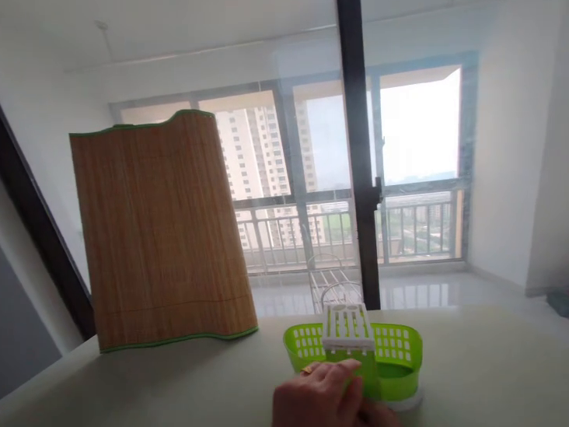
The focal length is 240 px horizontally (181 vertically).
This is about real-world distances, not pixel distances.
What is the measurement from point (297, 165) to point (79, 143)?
1480 mm

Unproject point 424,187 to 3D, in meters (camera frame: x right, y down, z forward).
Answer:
(0.466, -0.109, 0.825)

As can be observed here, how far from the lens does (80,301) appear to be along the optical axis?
0.974 meters

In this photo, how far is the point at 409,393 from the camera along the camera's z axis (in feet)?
1.152

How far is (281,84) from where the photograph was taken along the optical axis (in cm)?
232.2

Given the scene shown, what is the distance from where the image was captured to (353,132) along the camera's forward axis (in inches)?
29.46

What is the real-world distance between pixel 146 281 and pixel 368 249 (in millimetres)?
694

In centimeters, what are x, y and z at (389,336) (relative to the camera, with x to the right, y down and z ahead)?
(20.8, 31.7, 44.1)

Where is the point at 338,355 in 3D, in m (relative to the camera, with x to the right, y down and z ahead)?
(0.078, 0.267, 0.315)

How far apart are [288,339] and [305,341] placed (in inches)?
2.21

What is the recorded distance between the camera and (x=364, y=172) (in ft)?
2.513

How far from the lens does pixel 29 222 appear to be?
0.904 m

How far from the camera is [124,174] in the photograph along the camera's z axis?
2.412 ft

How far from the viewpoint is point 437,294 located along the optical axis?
2955 mm

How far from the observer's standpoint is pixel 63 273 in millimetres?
944
